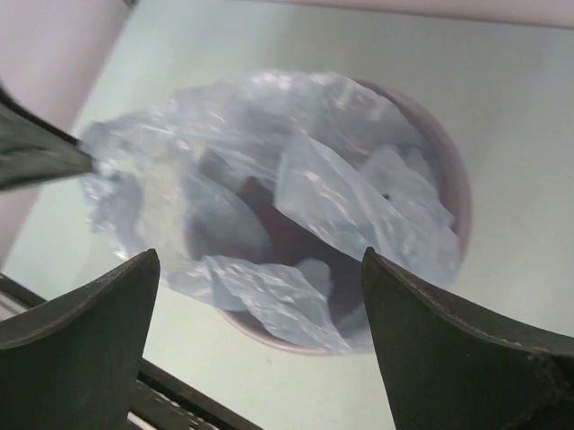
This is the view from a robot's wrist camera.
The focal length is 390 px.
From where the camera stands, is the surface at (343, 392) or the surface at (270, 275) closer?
surface at (270, 275)
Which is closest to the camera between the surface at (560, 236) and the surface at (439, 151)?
surface at (439, 151)
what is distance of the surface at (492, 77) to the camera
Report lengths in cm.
60.4
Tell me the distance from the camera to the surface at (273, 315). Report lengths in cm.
28.1
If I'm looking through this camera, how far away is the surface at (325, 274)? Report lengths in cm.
28.8
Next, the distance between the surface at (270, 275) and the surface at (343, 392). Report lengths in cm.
33.6
